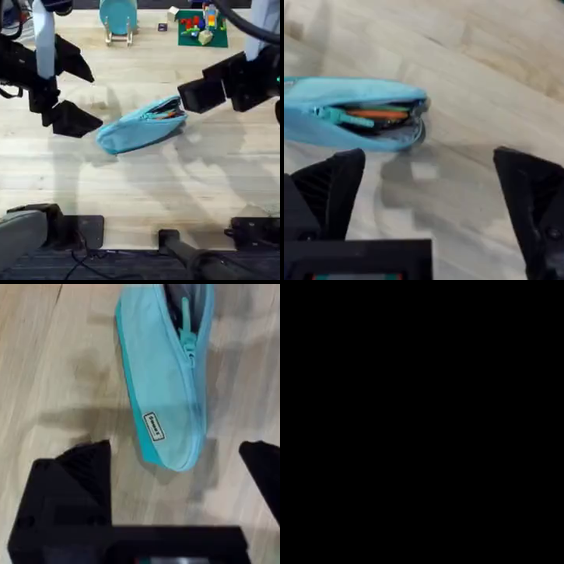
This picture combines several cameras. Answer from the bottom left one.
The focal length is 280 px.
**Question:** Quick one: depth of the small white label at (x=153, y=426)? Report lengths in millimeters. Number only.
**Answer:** 321

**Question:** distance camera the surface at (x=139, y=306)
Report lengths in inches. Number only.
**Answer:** 11.9

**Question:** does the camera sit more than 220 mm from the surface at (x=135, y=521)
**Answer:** yes

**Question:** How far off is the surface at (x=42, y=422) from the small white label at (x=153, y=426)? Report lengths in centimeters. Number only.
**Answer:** 14.3

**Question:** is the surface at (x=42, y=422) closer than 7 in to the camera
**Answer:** no

